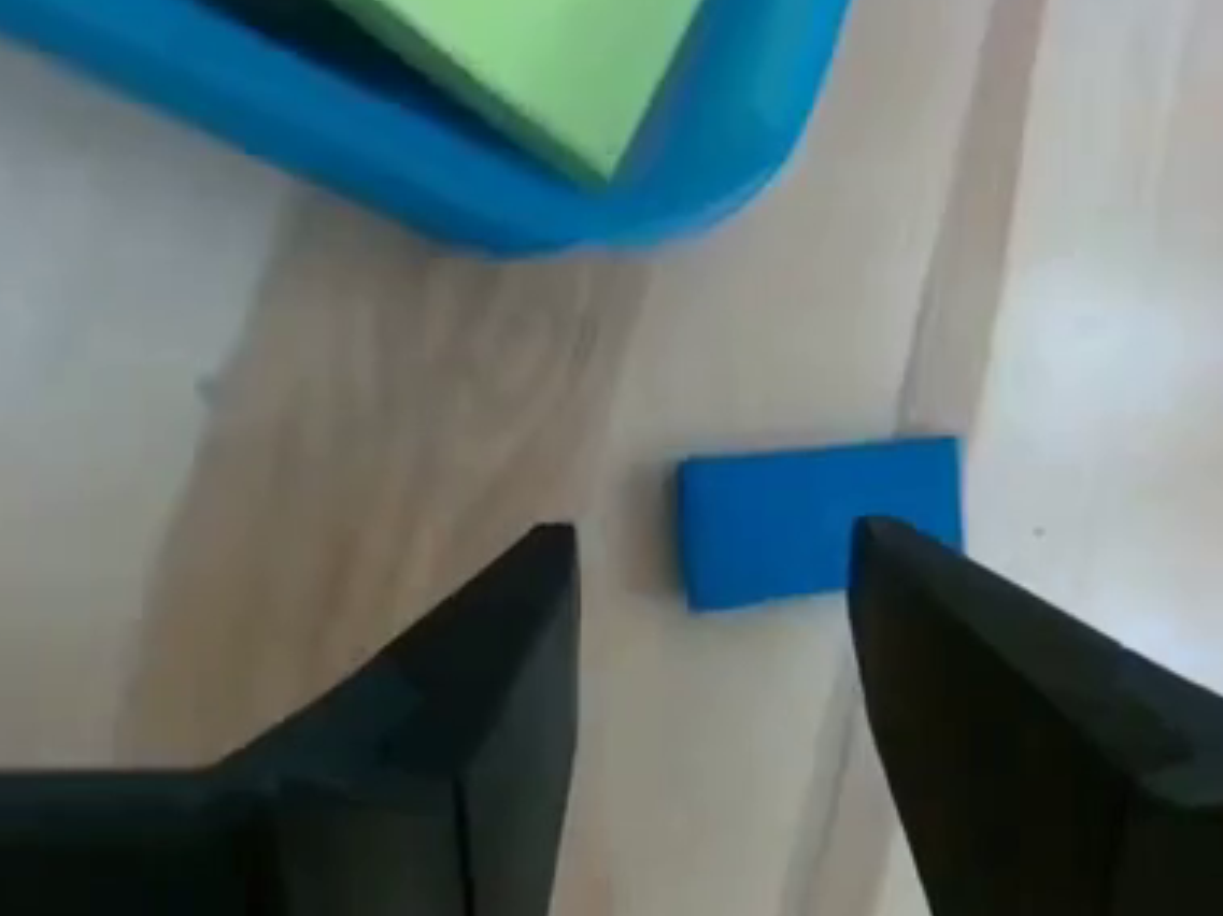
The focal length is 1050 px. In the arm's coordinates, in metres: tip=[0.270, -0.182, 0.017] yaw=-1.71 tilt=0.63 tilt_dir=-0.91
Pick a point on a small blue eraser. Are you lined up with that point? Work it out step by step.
Small blue eraser: at (818, 520)
Where the gripper would land if lowered vertically: (605, 552)
Offset right in the image ≈ 0.028 m
Offset up in the image ≈ 0.004 m
Image right, in the arm's axes = (cos(yaw), sin(yaw)) = (cos(-1.71), sin(-1.71)) = (-0.139, -0.990)
Image up, in the arm's axes = (-sin(yaw), cos(yaw)) = (0.990, -0.139)
Move = offset right × image right + offset up × image up = 0.028 × (-0.139, -0.990) + 0.004 × (0.990, -0.139) = (0.000, -0.028) m
Target = tip + move = (0.270, -0.182) + (0.000, -0.028) = (0.270, -0.210) m
Length of the move = √(0.000² + (-0.028)²) = 0.028 m
Lined up (within 0.02 m)? 0.028 ≥ 0.02, so no
